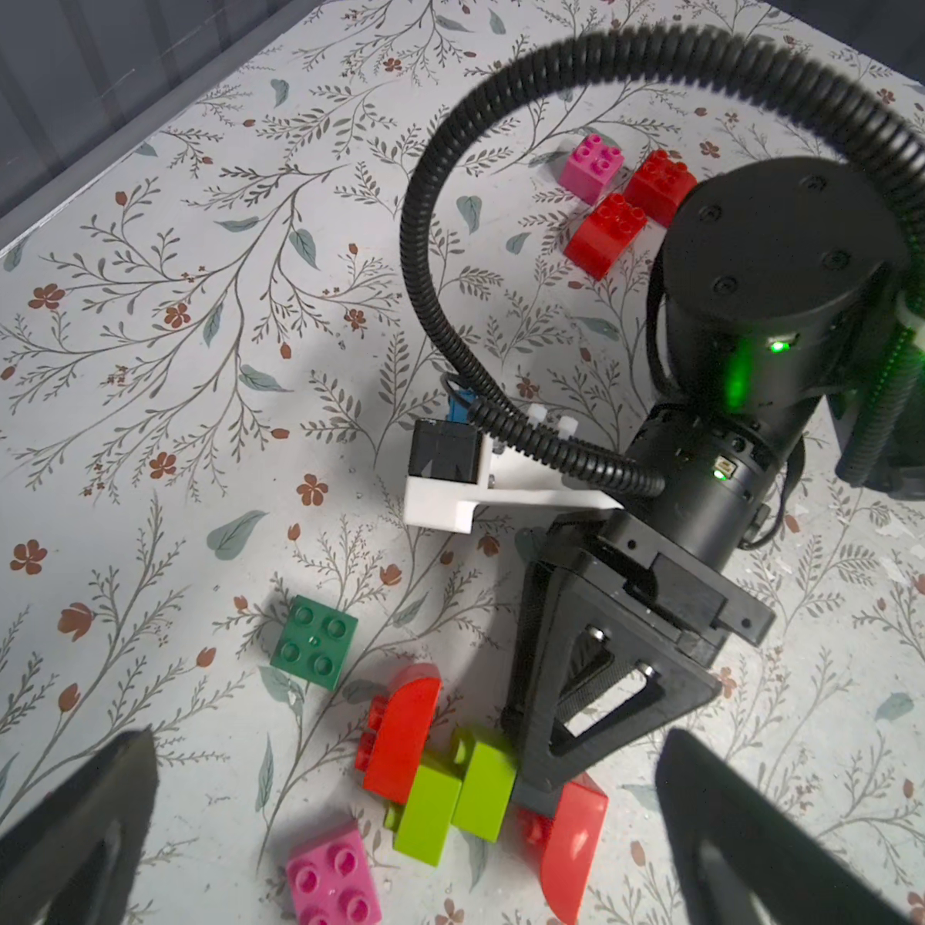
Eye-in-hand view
If an ultrasonic sensor beside the lens pinged both, which echo would return first: the pink brick @ (593, 165) or the dark green brick @ (311, 650)?
(a) the dark green brick (b) the pink brick
a
If the pink brick @ (593, 165) is ranked as more distant from the camera than the dark green brick @ (311, 650), is that ranking wrong or correct?
(a) correct (b) wrong
a
To shift the view from the dark green brick @ (311, 650) toward the pink brick @ (593, 165), should the camera pan right or left?
(a) left (b) right
b
In 'from the camera, the dark green brick @ (311, 650) is on the ___ of the pink brick @ (593, 165)', which option is correct, left or right?
(a) right (b) left
b
